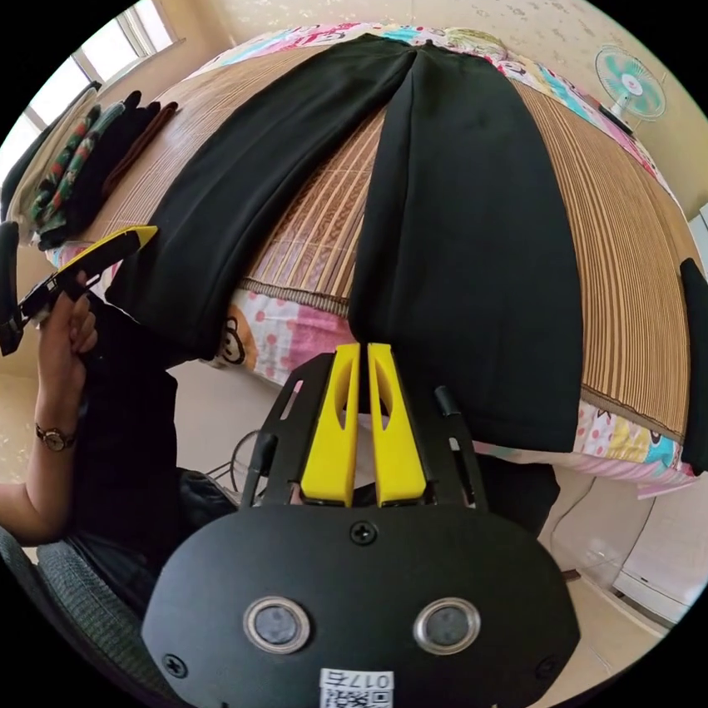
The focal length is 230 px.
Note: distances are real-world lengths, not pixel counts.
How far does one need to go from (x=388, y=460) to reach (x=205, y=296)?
0.700ft

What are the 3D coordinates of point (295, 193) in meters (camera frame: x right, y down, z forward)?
(-0.064, -0.172, 0.211)

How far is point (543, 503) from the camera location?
0.565 feet

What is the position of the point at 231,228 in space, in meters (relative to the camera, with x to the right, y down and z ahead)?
(-0.124, -0.125, 0.195)

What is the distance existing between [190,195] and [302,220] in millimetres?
179

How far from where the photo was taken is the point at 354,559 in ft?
0.13

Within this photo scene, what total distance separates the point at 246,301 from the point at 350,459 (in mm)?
180

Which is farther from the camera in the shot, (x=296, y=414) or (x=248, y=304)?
(x=248, y=304)

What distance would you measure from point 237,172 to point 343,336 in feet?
0.82

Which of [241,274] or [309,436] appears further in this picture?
[241,274]

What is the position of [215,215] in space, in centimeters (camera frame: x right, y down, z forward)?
(-15.3, -15.0, 20.2)

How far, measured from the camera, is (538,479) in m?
0.18

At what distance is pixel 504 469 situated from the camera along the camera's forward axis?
189mm

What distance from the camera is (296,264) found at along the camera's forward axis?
19.1cm

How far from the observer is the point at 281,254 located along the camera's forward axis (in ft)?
0.64

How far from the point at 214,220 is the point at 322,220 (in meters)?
0.12

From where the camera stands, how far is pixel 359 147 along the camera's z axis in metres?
0.22

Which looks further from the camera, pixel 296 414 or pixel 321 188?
pixel 321 188

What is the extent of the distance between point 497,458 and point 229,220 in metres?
0.37

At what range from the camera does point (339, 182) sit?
206 millimetres

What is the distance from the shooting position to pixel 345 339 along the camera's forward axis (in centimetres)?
18.1
